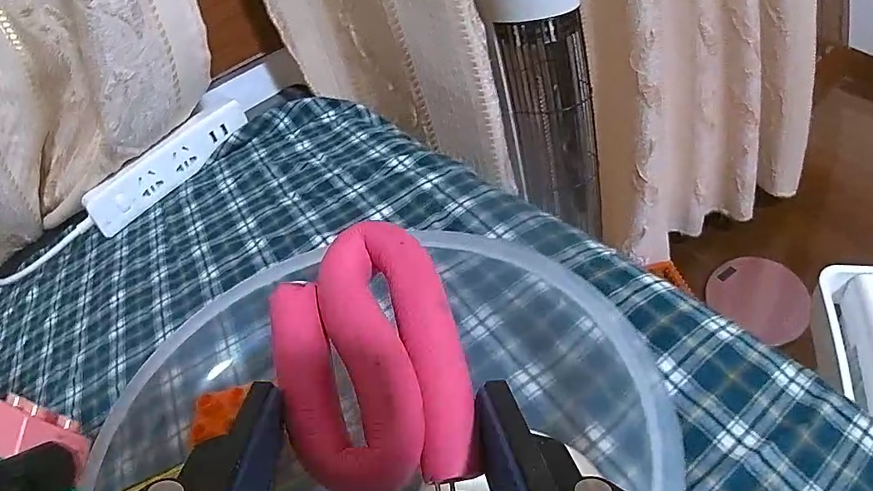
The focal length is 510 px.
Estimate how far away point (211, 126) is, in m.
0.476
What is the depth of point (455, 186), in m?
0.307
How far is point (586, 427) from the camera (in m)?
0.169
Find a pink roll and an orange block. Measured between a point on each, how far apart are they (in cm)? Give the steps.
Pink roll: pixel (410, 375), depth: about 11.2 cm
Orange block: pixel (216, 409), depth: about 20.6 cm
Difference in the image plane: about 8.7 cm
Depth difference = 20.6 - 11.2 = 9.4 cm
Distance = sqrt(difference in the image plane^2 + depth difference^2) = sqrt(8.7^2 + 9.4^2) = 12.8 cm
